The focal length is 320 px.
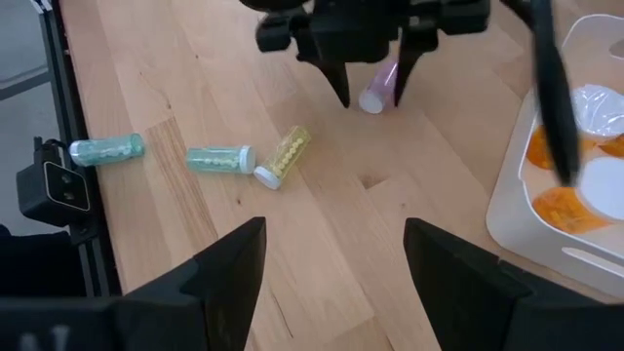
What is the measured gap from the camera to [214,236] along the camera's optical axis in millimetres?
292

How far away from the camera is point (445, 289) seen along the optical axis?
8.3cm

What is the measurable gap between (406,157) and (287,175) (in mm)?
117

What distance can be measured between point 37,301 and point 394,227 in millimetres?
271

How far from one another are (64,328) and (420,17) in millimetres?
273

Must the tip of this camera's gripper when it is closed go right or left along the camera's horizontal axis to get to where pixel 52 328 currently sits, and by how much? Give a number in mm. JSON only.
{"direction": "left", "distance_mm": 38}

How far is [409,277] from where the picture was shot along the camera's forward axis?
26.4 cm

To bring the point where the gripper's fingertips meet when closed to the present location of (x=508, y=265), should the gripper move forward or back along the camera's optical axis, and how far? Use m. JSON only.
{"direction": "back", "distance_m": 0.037}

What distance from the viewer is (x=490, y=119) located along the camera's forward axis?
31.6 cm

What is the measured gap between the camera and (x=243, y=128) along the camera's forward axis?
33.5 cm

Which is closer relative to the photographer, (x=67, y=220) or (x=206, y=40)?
(x=67, y=220)

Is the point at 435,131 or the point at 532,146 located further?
the point at 435,131

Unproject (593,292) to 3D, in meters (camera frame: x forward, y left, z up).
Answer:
(0.247, -0.222, -0.091)

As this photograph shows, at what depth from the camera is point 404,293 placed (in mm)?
260

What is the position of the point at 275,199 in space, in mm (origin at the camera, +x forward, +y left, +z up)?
(301, 35, -22)

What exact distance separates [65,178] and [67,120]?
0.351 feet

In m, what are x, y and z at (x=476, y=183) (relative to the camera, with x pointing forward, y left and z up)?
(0.292, -0.152, -0.007)

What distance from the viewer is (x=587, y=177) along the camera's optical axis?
215 mm

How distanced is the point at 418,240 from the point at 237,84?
0.313 metres

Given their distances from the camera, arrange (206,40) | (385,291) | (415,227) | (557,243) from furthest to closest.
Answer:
(206,40)
(385,291)
(557,243)
(415,227)

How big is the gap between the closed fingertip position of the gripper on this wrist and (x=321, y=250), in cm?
17.6

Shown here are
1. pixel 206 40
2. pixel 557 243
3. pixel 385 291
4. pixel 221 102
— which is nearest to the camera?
pixel 557 243

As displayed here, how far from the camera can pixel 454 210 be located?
11.16 inches

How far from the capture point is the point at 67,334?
0.111 ft

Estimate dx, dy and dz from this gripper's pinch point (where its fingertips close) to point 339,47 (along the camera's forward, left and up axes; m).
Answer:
(0.104, -0.008, 0.105)

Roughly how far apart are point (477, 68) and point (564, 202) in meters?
0.177

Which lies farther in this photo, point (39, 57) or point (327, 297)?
point (39, 57)
